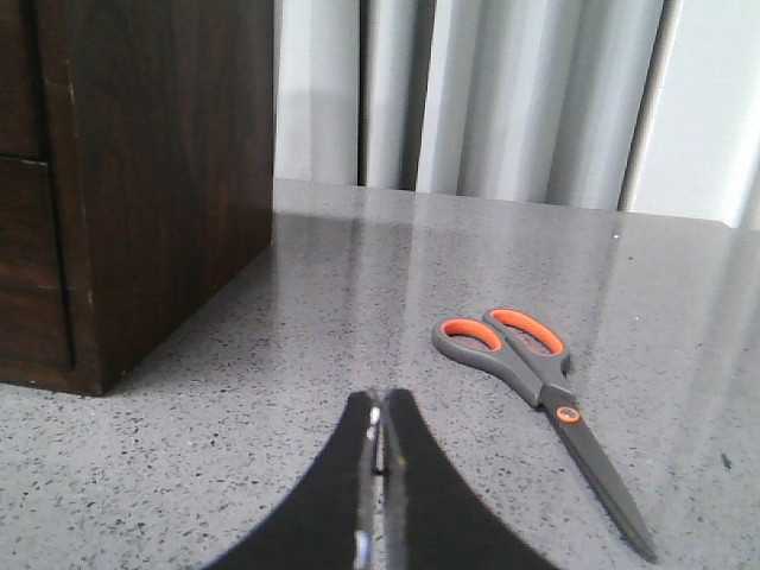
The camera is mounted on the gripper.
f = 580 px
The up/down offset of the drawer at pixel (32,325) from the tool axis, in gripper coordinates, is 46 mm down.
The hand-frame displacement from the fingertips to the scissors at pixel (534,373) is 84 mm right, 93 mm down and 180 mm forward.
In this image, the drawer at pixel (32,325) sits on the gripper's left.
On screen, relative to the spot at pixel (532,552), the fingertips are higher.
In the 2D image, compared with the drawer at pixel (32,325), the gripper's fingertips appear lower.
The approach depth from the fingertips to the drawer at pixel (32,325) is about 146 mm.
